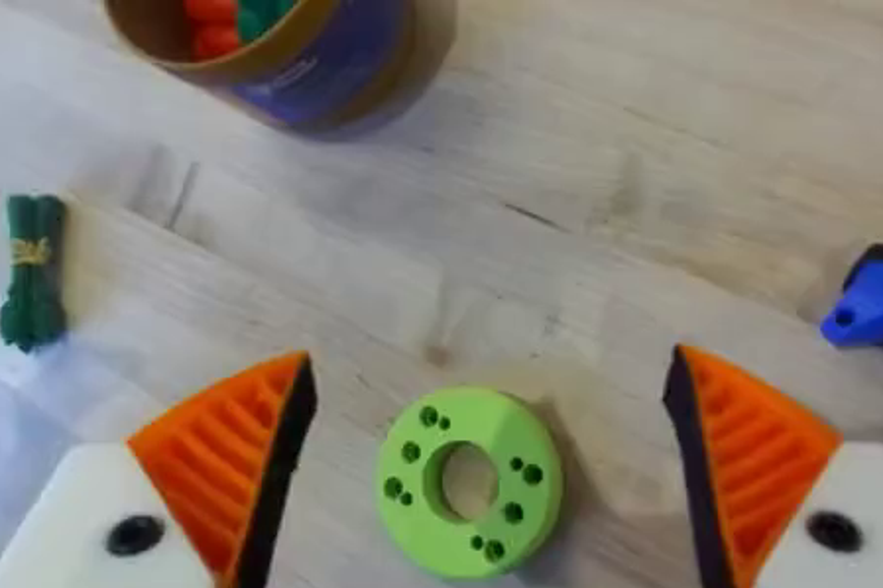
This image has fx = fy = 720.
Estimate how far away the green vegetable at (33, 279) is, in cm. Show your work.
Physical size ≈ 10.0 cm
Opposite edges: (33, 195), (33, 349)
Size in the image = 349 - 195 = 154 px
Depth = focal length * physical size / size in the image = 720 * 10.0 / 154 = 46.8 cm
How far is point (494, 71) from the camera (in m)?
0.39
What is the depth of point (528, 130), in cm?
37.6
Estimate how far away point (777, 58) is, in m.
0.34
